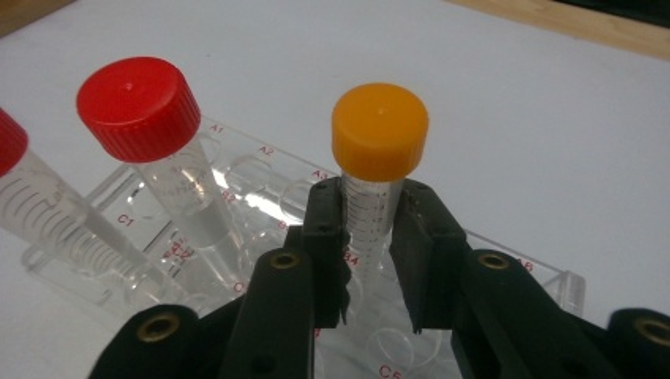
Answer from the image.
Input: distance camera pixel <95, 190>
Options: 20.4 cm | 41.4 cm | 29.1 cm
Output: 20.4 cm
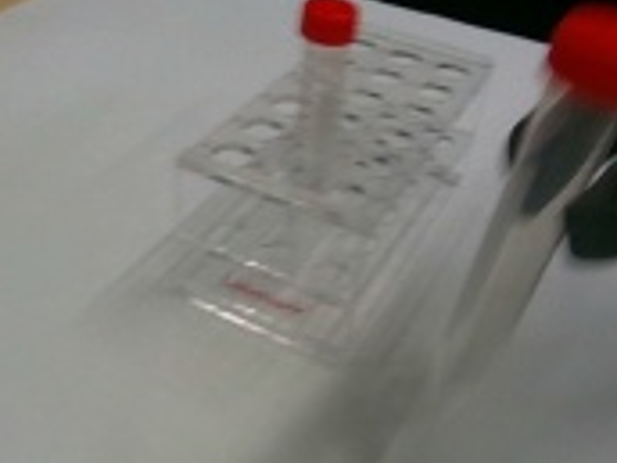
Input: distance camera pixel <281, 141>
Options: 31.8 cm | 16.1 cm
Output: 31.8 cm
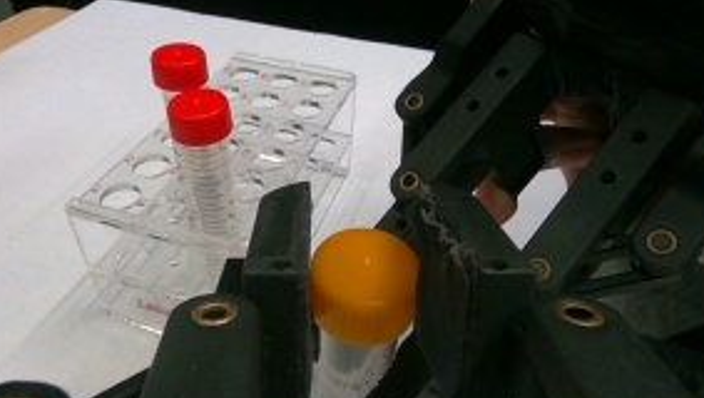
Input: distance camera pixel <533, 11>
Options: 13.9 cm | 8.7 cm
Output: 13.9 cm
